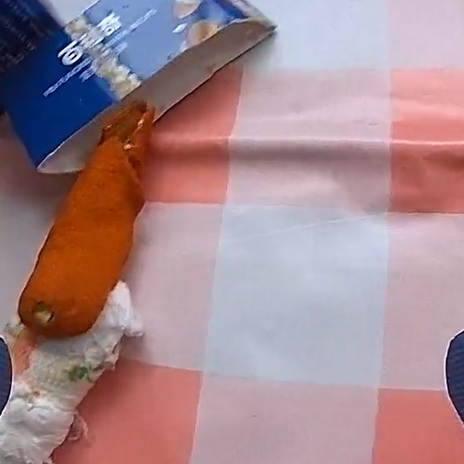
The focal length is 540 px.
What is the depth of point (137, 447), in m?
0.161
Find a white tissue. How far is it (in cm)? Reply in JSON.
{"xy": [50, 386], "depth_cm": 15.5}
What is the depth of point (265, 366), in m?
0.161
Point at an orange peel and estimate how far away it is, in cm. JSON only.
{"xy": [93, 230], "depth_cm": 16.9}
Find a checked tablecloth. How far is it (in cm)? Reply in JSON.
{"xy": [406, 143], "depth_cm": 17.4}
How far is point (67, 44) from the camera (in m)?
0.204
